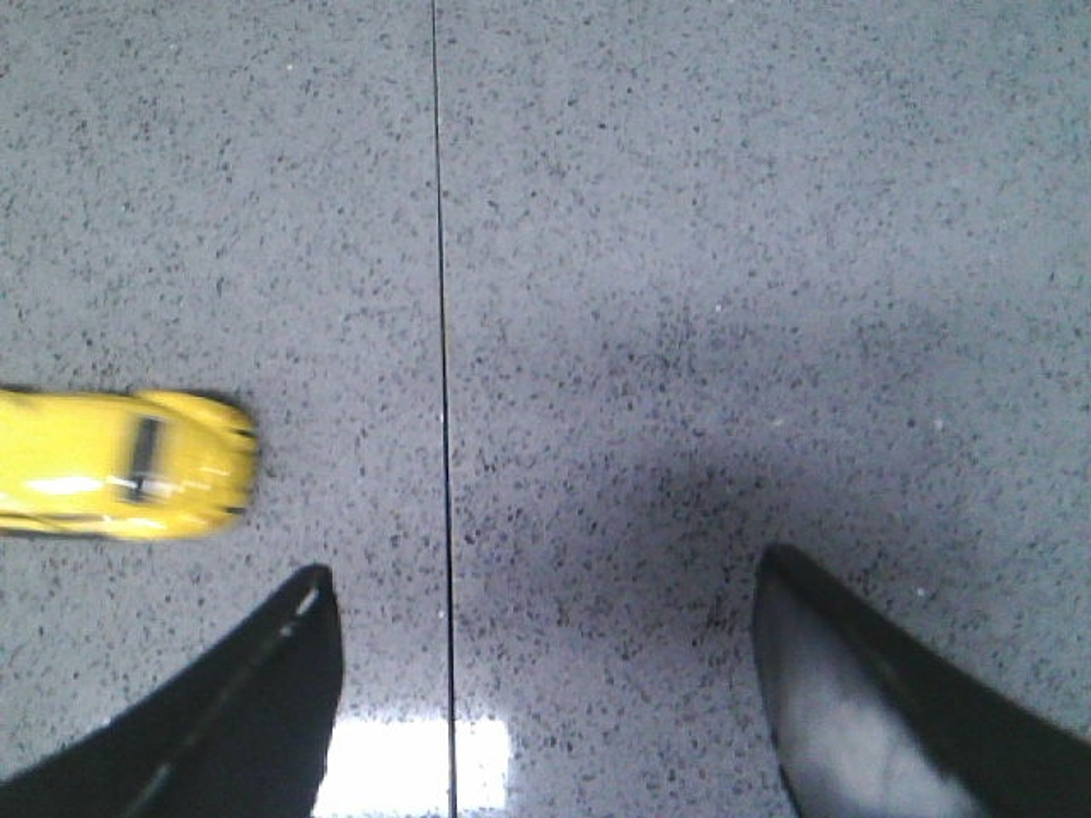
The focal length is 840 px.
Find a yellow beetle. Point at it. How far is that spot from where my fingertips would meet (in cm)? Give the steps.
Where the fingertips would meet: pixel (561, 619), depth ≈ 11.7 cm
Yellow beetle: pixel (142, 464), depth ≈ 24.5 cm
Ahead = object depth − fingertip depth = 24.5 − 11.7 = 12.8 cm
Right of the fingertips ≈ -11.8 cm
Down from the fingertips ≈ -1.0 cm
Distance = √(ahead² + right² + down²) = √(12.8² + (-11.8)² + (-1.0)²) = 17.4 cm
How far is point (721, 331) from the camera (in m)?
0.29
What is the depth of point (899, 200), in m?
0.30
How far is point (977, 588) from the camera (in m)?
0.27
